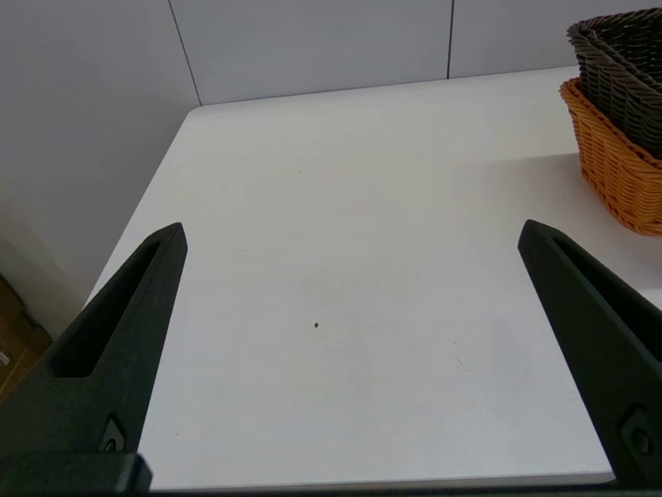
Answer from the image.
The scene depth at pixel [171, 418] is 32cm.
Pixel [466, 386] sits 31cm from the camera.
Of pixel [281, 40] and pixel [436, 231], the lower depth value goes to pixel [436, 231].
Ranking pixel [156, 407] and pixel [133, 337] by depth, the farther comes out as pixel [156, 407].
The distance separating pixel [466, 386] and pixel [171, 418] is roughly 21cm.
The distance separating pixel [436, 231] and pixel [133, 337] is roughly 38cm.
